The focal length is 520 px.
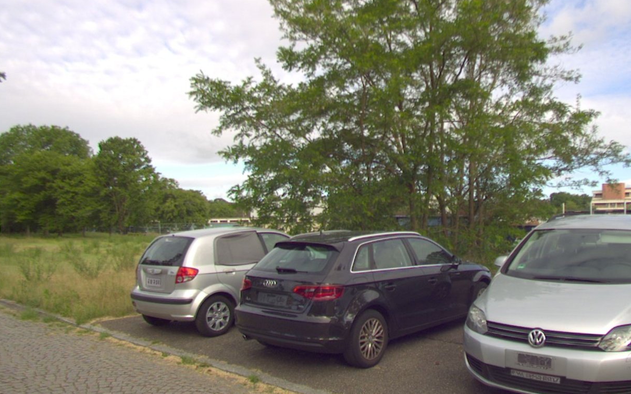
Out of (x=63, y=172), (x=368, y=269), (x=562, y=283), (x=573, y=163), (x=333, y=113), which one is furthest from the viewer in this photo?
(x=63, y=172)

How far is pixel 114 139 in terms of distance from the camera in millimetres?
61786

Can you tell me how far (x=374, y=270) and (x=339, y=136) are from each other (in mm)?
8037

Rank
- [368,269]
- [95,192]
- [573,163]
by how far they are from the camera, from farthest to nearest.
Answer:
1. [95,192]
2. [573,163]
3. [368,269]

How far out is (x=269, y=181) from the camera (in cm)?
1119

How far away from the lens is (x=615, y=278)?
426 centimetres

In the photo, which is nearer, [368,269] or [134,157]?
[368,269]

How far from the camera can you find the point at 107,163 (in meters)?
58.0

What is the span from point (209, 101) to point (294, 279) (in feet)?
23.8

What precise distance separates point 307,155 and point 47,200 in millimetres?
65143

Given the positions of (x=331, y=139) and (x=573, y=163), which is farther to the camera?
(x=573, y=163)

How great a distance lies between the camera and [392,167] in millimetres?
14460

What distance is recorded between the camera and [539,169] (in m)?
11.8

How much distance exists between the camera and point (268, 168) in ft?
35.5

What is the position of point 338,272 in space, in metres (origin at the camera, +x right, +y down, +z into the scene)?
(0.25, 0.77, 5.40)

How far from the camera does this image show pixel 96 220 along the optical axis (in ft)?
214

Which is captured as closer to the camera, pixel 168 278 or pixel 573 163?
pixel 168 278

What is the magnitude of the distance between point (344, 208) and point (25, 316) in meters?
6.11

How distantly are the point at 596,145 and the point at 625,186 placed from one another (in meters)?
1.53

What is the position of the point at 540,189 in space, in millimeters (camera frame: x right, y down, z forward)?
(6485, -234, 14466)

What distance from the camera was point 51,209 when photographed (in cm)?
7147

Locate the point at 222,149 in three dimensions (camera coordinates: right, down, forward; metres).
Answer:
(-1.82, -0.93, 10.63)

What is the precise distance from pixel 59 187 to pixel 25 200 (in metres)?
5.30
